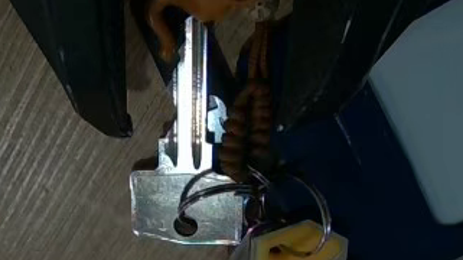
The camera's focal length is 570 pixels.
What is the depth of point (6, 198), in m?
0.131
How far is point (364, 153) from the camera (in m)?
0.123
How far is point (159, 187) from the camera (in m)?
0.128
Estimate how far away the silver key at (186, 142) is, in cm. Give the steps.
Physical span ~ 5.0 cm
Edges: (186, 20), (186, 243)
Span in the image = 243 - 20 = 223 px
Depth = focal length * physical span / span in the image = 570 * 5.0 / 223 = 12.8 cm
